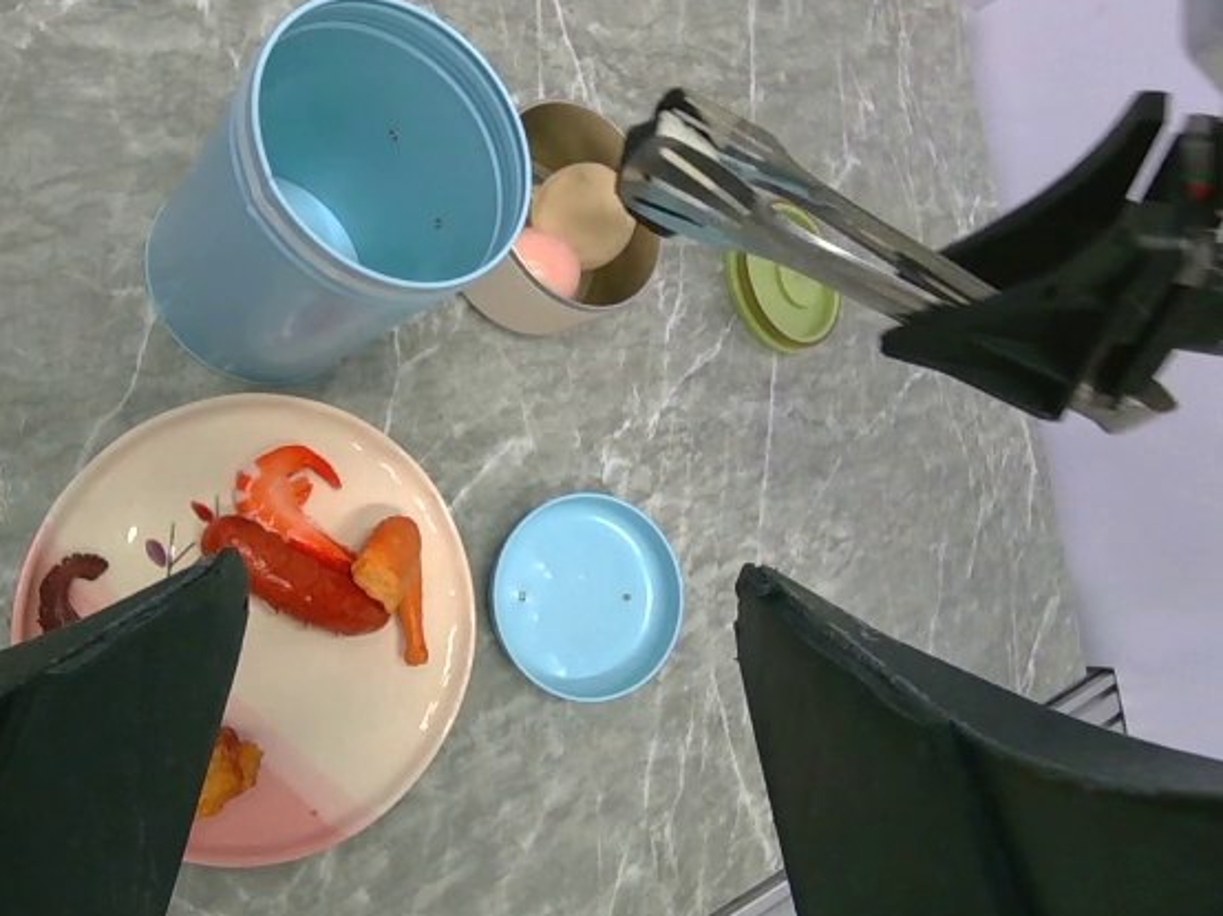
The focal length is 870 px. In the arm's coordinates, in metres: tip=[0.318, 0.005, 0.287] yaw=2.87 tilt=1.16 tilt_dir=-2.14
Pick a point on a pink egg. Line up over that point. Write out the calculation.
Pink egg: at (541, 252)
Going straight down, the gripper lands at: (157, 615)
Error right in the picture ≈ 0.169 m
Error up in the picture ≈ 0.197 m
Picture right, in the arm's axes = (cos(yaw), sin(yaw)) = (cos(2.87), sin(2.87)) = (-0.963, 0.268)
Picture up, in the arm's axes = (-sin(yaw), cos(yaw)) = (-0.268, -0.963)
Move = error right × picture right + error up × picture up = 0.169 × (-0.963, 0.268) + 0.197 × (-0.268, -0.963) = (-0.216, -0.144) m
Target = tip + move = (0.318, 0.005) + (-0.216, -0.144) = (0.102, -0.139) m
Distance to move = √((-0.216)² + (-0.144)²) = 0.260 m
Lined up to begin with (within 0.02 m)? 0.260 ≥ 0.02, so no
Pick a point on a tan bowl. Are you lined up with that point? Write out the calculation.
Tan bowl: at (566, 135)
Going straight down, the gripper lands at: (157, 615)
Error right in the picture ≈ 0.182 m
Error up in the picture ≈ 0.270 m
Picture right, in the arm's axes = (cos(yaw), sin(yaw)) = (cos(2.87), sin(2.87)) = (-0.963, 0.268)
Picture up, in the arm's axes = (-sin(yaw), cos(yaw)) = (-0.268, -0.963)
Move = error right × picture right + error up × picture up = 0.182 × (-0.963, 0.268) + 0.270 × (-0.268, -0.963) = (-0.248, -0.211) m
Target = tip + move = (0.318, 0.005) + (-0.248, -0.211) = (0.070, -0.206) m
Distance to move = √((-0.248)² + (-0.211)²) = 0.326 m
Lined up (within 0.02 m)? 0.326 ≥ 0.02, so no
